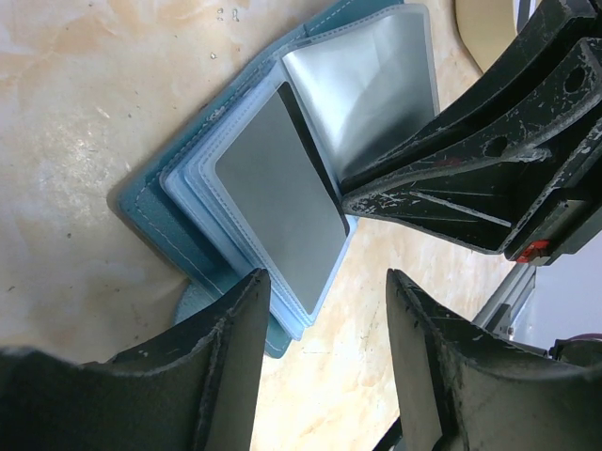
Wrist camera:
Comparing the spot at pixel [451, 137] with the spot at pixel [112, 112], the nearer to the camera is the spot at pixel [112, 112].
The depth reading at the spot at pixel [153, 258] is 14 centimetres.
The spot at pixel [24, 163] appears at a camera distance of 11 centimetres.
